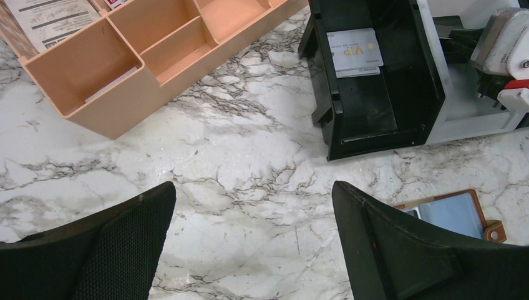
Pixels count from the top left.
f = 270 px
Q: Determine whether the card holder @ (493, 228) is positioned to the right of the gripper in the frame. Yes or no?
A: yes
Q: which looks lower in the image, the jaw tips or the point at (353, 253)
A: the point at (353, 253)
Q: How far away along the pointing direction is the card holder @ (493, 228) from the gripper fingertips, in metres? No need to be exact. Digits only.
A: 0.05
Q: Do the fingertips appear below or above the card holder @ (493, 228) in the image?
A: above
